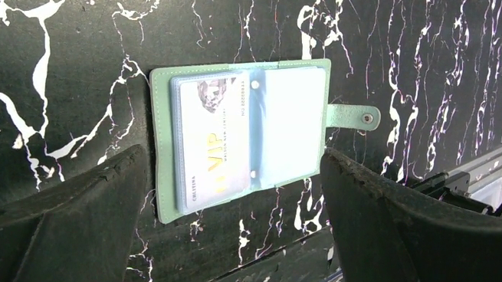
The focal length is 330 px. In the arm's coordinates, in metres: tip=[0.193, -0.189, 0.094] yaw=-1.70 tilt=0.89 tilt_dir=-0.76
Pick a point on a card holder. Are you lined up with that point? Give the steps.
Card holder: pixel (290, 113)
Where the gripper would land, going straight down: (165, 121)
Error right in the picture ≈ 0.104 m
Error up in the picture ≈ -0.007 m, ignoring height (the point only appears above the landing spot because of the viewpoint)
Picture right, in the arm's axes = (cos(yaw), sin(yaw)) = (cos(-1.70), sin(-1.70)) = (-0.129, -0.992)
Picture up, in the arm's axes = (-sin(yaw), cos(yaw)) = (0.992, -0.129)
Move = error right × picture right + error up × picture up = 0.104 × (-0.129, -0.992) + (-0.007) × (0.992, -0.129) = (-0.020, -0.102) m
Goal = tip + move = (0.193, -0.189) + (-0.020, -0.102) = (0.173, -0.291) m
Length of the move = √((-0.020)² + (-0.102)²) = 0.104 m
Lined up (within 0.02 m)? 0.104 ≥ 0.02, so no
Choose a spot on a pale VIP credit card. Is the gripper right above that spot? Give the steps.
Pale VIP credit card: pixel (215, 118)
Where the gripper would land, going straight down: (165, 121)
Error right in the picture ≈ 0.034 m
Error up in the picture ≈ -0.002 m
Picture right, in the arm's axes = (cos(yaw), sin(yaw)) = (cos(-1.70), sin(-1.70)) = (-0.129, -0.992)
Picture up, in the arm's axes = (-sin(yaw), cos(yaw)) = (0.992, -0.129)
Move = error right × picture right + error up × picture up = 0.034 × (-0.129, -0.992) + (-0.002) × (0.992, -0.129) = (-0.006, -0.033) m
Goal = tip + move = (0.193, -0.189) + (-0.006, -0.033) = (0.187, -0.222) m
Length of the move = √((-0.006)² + (-0.033)²) = 0.034 m
Lined up (within 0.02 m)? 0.034 ≥ 0.02, so no
